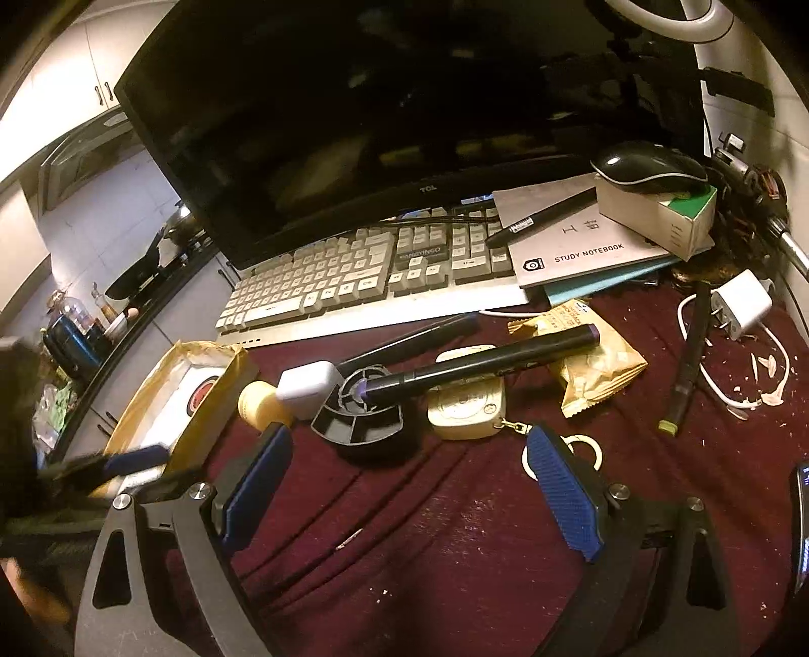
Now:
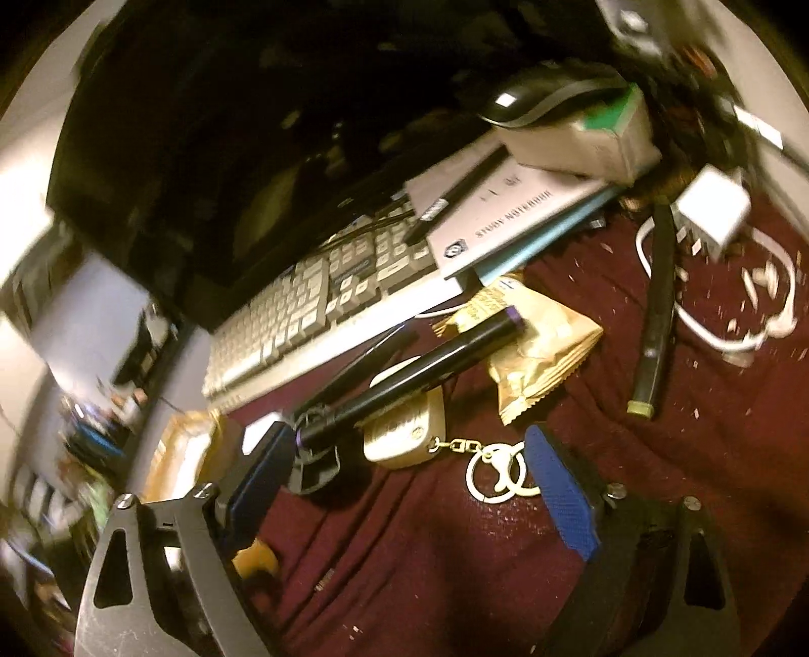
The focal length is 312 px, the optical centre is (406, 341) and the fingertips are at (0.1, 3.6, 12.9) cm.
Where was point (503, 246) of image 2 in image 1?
[575, 276]
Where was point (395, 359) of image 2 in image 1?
[458, 343]
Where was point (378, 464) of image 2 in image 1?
[437, 431]
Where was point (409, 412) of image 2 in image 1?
[481, 389]
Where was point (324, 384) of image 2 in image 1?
[375, 348]
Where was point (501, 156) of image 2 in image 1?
[587, 201]
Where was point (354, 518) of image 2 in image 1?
[398, 481]
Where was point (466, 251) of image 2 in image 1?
[543, 270]
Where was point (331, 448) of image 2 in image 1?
[394, 406]
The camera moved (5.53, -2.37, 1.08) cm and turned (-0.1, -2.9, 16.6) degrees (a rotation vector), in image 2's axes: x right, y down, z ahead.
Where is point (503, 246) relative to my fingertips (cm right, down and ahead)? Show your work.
Same point in image 1: (575, 276)
Lens distortion: too large to triangulate
Estimated depth ≈ 19.3 cm
Right of the camera ≈ 6.5 cm
Down from the camera ≈ -6.3 cm
Offset = (right, down, depth) - fingertips = (6.5, -6.3, 19.3) - (0.1, 3.6, 12.9) = (6.4, -9.9, 6.4) cm
Between the fingers? no
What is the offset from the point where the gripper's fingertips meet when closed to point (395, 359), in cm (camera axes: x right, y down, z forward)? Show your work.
Same point in image 1: (458, 343)
Lens distortion: small
Without the rotation = (458, 343) rotated by (0.1, 2.9, -16.6) degrees = (472, 325)
Shift in x = 472 - 395 = 77 px
Pixels from centre = 472 - 406 = 66 px
Depth = (focal length × move right - pixels from centre × move ahead) / shift = (312 × 5.53 - 66 × 1.08) / 77 = (1725.36 - 71.28) / 77 = 1654.08 / 77 = 21.5 cm
Right of the camera = (x - centre x) × depth / focal length = (395 - 406) × 21.5 / 312 = -0.8 cm
Down from the camera = (y - centre y) × depth / focal length = (359 - 341) × 21.5 / 312 = 1.2 cm
Offset = (right, down, depth) - fingertips = (-0.8, 1.2, 21.5) - (0.1, 3.6, 12.9) = (-0.9, -2.4, 8.6) cm
Between the fingers? no
